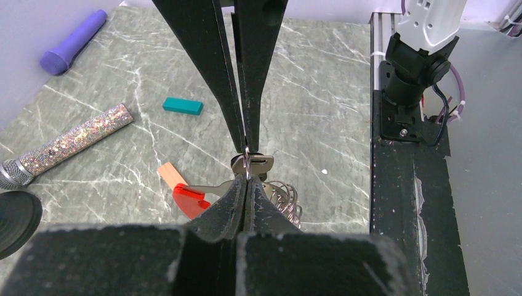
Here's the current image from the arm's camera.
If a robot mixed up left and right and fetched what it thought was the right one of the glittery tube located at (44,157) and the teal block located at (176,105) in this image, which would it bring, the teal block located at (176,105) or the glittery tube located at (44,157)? the glittery tube
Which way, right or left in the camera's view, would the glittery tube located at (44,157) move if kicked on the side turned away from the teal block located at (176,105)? right
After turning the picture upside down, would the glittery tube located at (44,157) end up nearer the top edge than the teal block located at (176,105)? yes
